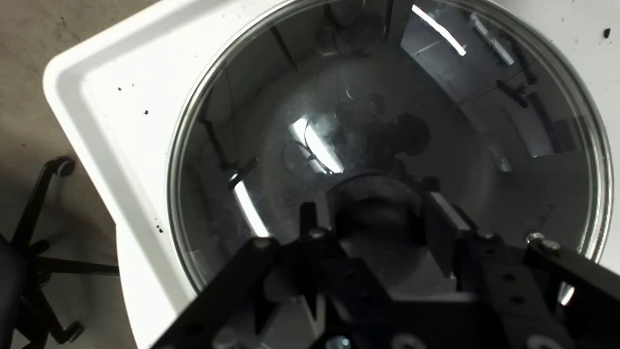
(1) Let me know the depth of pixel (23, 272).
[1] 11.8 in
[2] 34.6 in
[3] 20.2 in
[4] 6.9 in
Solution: 2
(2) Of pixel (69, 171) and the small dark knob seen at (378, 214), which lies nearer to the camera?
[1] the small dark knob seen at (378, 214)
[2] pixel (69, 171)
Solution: 1
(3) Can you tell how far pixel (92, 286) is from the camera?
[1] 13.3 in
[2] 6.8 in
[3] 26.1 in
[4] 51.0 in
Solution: 4
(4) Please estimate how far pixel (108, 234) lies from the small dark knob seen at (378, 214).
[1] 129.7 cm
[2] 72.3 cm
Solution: 1
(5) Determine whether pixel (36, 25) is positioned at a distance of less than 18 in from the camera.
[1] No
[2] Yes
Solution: 1
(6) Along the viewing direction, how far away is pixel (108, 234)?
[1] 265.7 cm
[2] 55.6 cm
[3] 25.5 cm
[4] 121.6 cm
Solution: 4
